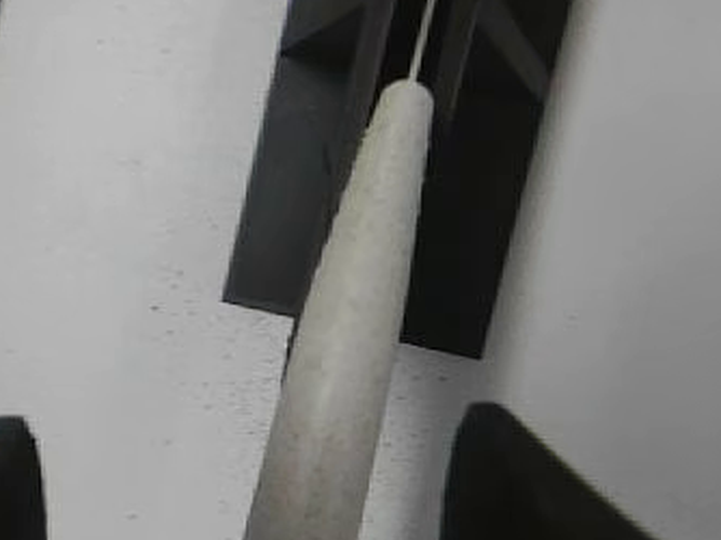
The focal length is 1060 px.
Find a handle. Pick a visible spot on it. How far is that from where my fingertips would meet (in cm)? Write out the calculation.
Where the fingertips would meet: pixel (246, 495), depth ~ 12.1 cm
Handle: pixel (327, 426), depth ~ 17.0 cm
Ahead = object depth - fingertip depth = 17.0 - 12.1 = 4.9 cm
Right of the fingertips ~ 1.2 cm
Down from the fingertips ~ -0.1 cm
Straight-line distance = sqrt(ahead**2 + right**2 + down**2) = sqrt(4.9**2 + 1.2**2 + (-0.1)**2) = 5.0 cm
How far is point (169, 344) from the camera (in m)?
0.320
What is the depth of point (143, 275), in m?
0.320
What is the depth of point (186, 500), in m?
0.323
